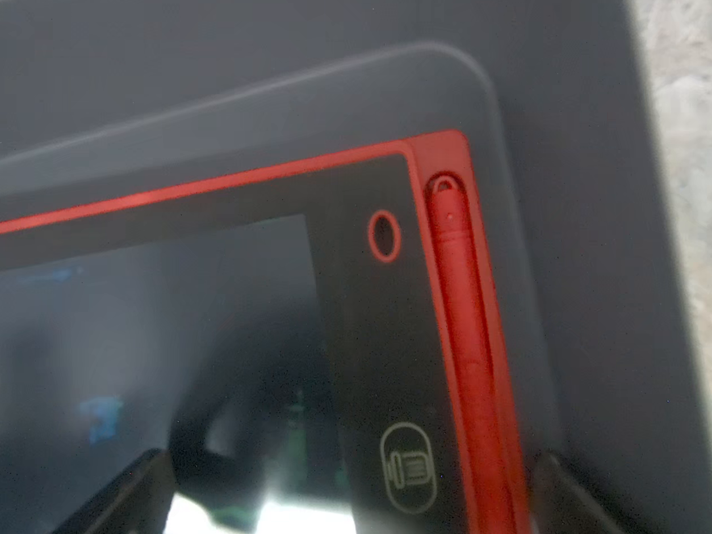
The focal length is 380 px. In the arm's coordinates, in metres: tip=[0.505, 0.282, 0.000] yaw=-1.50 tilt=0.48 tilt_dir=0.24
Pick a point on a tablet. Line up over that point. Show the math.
Tablet: pixel (256, 320)
Going straight down, the gripper lands at: (358, 470)
Error right in the image ~ -0.025 m
Error up in the image ~ 0.035 m
Image right, in the arm's axes = (cos(yaw), sin(yaw)) = (cos(-1.50), sin(-1.50)) = (0.071, -0.997)
Image up, in the arm's axes = (-sin(yaw), cos(yaw)) = (0.997, 0.071)
Move = error right * image right + error up * image up = -0.025 * (0.071, -0.997) + 0.035 * (0.997, 0.071) = (0.033, 0.027) m
New position = tip + move = (0.505, 0.282) + (0.033, 0.027) = (0.538, 0.309) m
Length of the move = sqrt(0.033**2 + 0.027**2) = 0.043 m
Lined up before the move (within 0.02 m)? 0.043 >= 0.02, so no
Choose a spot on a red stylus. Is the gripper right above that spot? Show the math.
Red stylus: pixel (449, 214)
Going straight down, the gripper lands at: (358, 470)
Error right in the image ~ 0.022 m
Error up in the image ~ 0.060 m
Image right, in the arm's axes = (cos(yaw), sin(yaw)) = (cos(-1.50), sin(-1.50)) = (0.071, -0.997)
Image up, in the arm's axes = (-sin(yaw), cos(yaw)) = (0.997, 0.071)
Move = error right * image right + error up * image up = 0.022 * (0.071, -0.997) + 0.060 * (0.997, 0.071) = (0.061, -0.018) m
New position = tip + move = (0.505, 0.282) + (0.061, -0.018) = (0.566, 0.264) m
Length of the move = sqrt(0.061**2 + (-0.018)**2) = 0.064 m
Lined up (within 0.02 m)? 0.064 >= 0.02, so no
